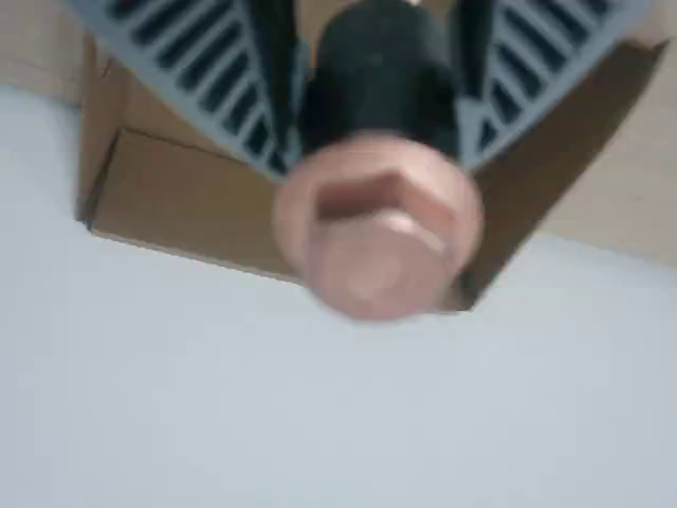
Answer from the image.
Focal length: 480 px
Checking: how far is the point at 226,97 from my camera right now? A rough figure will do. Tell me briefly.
Close to 11cm.
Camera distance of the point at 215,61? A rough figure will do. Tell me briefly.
Approximately 10cm.
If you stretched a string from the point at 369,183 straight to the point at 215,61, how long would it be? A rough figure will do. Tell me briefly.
Best guess: 4cm.
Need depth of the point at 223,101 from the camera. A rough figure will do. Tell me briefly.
Close to 11cm.
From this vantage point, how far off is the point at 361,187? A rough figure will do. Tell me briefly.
10cm.
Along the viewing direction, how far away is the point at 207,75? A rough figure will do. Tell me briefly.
Depth: 10cm.
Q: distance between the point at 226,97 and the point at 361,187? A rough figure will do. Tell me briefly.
Looks like 4cm.
